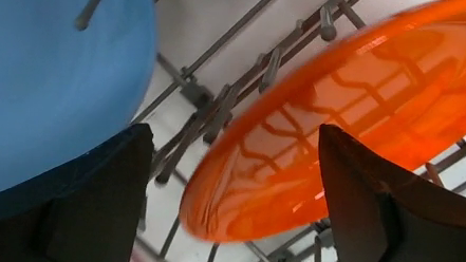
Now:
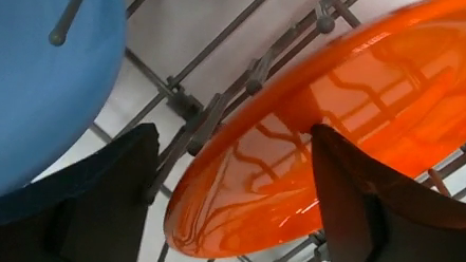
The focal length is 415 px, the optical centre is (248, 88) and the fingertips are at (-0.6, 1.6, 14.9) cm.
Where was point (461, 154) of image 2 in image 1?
[457, 149]
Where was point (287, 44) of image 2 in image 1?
[294, 41]
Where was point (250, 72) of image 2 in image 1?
[259, 67]
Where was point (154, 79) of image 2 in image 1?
[170, 69]
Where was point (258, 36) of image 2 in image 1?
[267, 33]
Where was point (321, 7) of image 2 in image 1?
[326, 11]
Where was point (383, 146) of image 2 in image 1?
[382, 140]
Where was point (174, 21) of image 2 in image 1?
[192, 16]
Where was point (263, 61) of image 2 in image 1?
[273, 58]
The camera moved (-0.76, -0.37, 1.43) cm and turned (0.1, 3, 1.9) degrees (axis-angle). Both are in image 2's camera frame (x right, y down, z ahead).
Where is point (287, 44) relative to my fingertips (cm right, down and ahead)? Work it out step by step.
In image 1: (294, 41)
Lens distortion: small, but the parallax is too slight for a reliable depth
Estimated depth ~ 21.4 cm
Right of the camera = (x - centre x) * depth / focal length = (287 - 248) * 21.4 / 415 = 2.0 cm
Down from the camera = (y - centre y) * depth / focal length = (44 - 88) * 21.4 / 415 = -2.3 cm
From the fingertips = (right, down, depth) - fingertips = (2.0, -2.3, 21.4) - (-0.6, 1.6, 14.9) = (2.6, -3.9, 6.5) cm
Is that point where the fingertips would close? no
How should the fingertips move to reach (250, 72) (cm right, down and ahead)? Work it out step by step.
In image 1: (259, 67)
Lens distortion: small, but the parallax is too slight for a reliable depth
Estimated depth ~ 22.2 cm
Right of the camera = (x - centre x) * depth / focal length = (250 - 248) * 22.2 / 415 = 0.1 cm
Down from the camera = (y - centre y) * depth / focal length = (72 - 88) * 22.2 / 415 = -0.9 cm
From the fingertips = (right, down, depth) - fingertips = (0.1, -0.9, 22.2) - (-0.6, 1.6, 14.9) = (0.7, -2.5, 7.3) cm
Is that point where the fingertips would close? no
